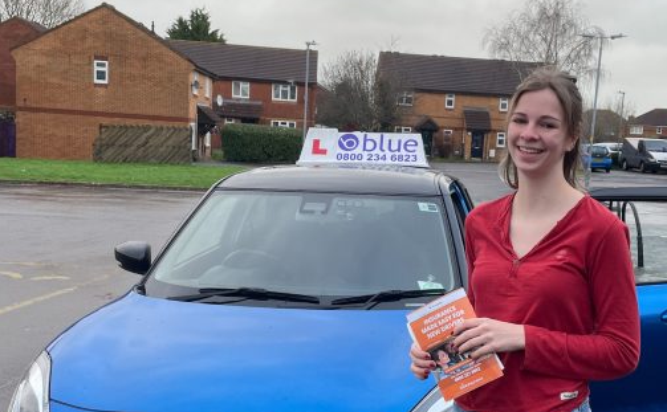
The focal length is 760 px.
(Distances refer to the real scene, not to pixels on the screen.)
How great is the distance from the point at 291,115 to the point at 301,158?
56.1 metres

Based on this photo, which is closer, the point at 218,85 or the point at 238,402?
the point at 238,402

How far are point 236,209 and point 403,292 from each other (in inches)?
49.9

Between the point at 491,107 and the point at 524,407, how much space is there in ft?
208

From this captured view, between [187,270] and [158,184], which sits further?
[158,184]

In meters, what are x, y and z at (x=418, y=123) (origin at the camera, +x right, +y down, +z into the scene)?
(6.92, -6.67, 62.03)

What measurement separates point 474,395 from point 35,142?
42274 mm

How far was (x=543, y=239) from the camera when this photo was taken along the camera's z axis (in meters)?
1.94

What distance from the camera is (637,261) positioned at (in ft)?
13.6

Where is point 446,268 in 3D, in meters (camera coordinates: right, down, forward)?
(0.55, 0.30, 3.69)

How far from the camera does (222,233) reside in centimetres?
432

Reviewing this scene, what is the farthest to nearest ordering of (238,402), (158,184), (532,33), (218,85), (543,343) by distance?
(218,85) → (532,33) → (158,184) → (238,402) → (543,343)

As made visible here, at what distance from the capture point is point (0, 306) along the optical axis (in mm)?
8049

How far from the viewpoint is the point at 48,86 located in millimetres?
40832

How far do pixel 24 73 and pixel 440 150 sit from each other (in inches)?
1231

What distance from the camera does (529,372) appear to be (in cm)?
188

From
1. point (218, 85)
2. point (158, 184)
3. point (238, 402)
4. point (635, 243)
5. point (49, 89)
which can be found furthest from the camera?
point (218, 85)

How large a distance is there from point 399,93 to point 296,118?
887 centimetres

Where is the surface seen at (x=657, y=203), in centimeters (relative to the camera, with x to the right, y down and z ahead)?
(156, -2, 356)

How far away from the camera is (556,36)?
52.1 metres

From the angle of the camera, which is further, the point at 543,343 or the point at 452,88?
the point at 452,88

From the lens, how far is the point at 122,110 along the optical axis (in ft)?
135

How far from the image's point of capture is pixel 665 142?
50.0 meters
